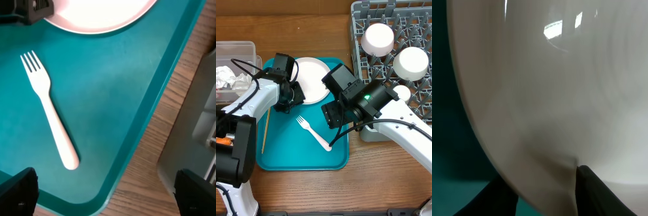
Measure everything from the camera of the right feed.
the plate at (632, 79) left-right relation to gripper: Right
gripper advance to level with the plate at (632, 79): 1.0 cm
